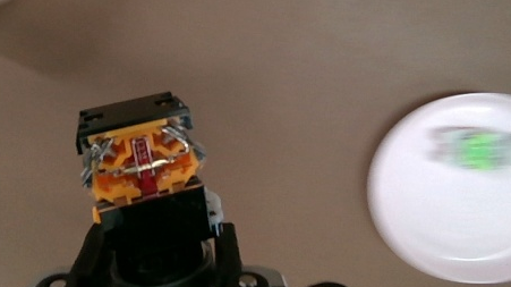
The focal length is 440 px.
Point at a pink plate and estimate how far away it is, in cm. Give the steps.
Location: (439, 233)
Edge pixels: (459, 95), (459, 281)
Size in the image = 281 - 95 = 186 px
Actual size: about 18.2 cm
Depth = focal length * actual size / size in the image = 440 * 18.2 / 186 = 43.1 cm
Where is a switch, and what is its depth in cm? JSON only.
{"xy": [141, 158], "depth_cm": 13.2}
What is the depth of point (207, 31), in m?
0.457
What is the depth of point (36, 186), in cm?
50.5
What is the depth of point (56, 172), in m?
0.500
